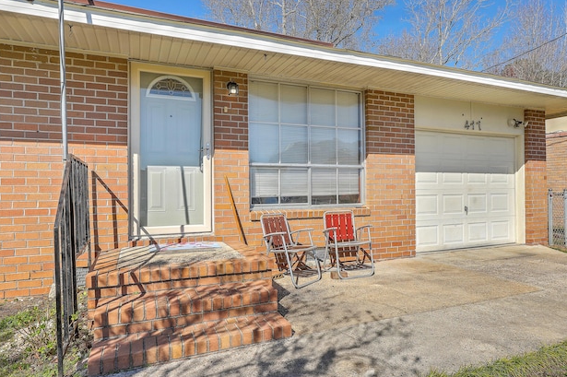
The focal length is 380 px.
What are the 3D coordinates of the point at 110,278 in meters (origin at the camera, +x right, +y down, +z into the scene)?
(-1.43, 0.75, 3.14)

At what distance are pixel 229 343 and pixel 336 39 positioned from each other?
14.2 m

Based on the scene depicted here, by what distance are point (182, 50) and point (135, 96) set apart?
906mm

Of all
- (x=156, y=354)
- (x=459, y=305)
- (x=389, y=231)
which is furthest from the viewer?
(x=389, y=231)

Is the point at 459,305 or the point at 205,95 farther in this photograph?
the point at 205,95

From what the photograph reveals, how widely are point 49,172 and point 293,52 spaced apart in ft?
10.6

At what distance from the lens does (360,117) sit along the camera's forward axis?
20.7 feet

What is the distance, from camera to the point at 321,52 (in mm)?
4834

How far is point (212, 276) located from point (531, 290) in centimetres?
376

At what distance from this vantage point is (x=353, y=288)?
4540 millimetres

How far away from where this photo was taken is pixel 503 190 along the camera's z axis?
7.79 m

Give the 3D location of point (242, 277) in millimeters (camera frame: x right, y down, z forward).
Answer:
(-387, 834, 3546)

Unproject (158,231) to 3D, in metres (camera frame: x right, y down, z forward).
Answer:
(-1.65, 0.57, 5.01)

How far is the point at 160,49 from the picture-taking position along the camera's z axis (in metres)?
4.50

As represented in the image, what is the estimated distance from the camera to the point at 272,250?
4958 mm

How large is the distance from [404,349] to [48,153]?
13.9ft

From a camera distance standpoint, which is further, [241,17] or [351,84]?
[241,17]

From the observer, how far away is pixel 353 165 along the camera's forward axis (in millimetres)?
6265

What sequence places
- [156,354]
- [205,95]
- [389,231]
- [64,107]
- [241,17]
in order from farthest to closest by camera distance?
[241,17] → [389,231] → [205,95] → [64,107] → [156,354]

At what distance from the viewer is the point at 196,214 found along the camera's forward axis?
206 inches

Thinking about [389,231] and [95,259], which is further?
[389,231]

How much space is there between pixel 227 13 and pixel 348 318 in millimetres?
14460

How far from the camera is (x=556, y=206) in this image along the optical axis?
34.8 feet
